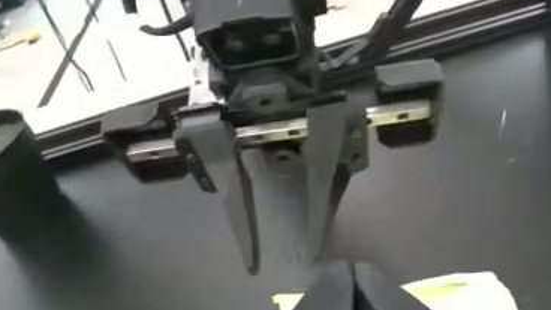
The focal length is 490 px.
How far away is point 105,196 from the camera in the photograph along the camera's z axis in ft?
1.800

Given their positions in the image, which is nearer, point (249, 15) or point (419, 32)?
point (249, 15)

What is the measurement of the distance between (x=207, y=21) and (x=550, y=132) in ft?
1.104

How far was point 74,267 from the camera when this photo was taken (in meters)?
0.475

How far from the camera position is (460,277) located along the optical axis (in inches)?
12.97

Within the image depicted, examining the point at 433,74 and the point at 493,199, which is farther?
the point at 493,199

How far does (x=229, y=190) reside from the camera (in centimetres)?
24.8

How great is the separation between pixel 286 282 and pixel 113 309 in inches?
6.19

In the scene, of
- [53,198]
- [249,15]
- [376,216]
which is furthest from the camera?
[53,198]

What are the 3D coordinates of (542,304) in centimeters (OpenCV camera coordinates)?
(17.7, 9.9, 30.1)

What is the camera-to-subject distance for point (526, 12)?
0.546 meters

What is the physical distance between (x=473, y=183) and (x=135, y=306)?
1.010 ft

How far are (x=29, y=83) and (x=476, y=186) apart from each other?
129.88 inches

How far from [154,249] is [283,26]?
29.8cm

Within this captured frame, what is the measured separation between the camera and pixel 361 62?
563 mm

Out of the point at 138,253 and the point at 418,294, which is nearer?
the point at 418,294

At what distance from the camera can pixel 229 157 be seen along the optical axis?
0.253 metres

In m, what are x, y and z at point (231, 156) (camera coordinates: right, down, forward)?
(-0.022, 0.001, 0.253)

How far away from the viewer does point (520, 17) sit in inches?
21.27

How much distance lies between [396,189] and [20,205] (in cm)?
38.9

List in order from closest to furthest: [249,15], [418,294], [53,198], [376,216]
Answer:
[249,15] → [418,294] → [376,216] → [53,198]

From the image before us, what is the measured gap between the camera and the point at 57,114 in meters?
0.725

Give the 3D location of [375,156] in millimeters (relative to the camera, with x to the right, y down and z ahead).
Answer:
(96, 2, 464)
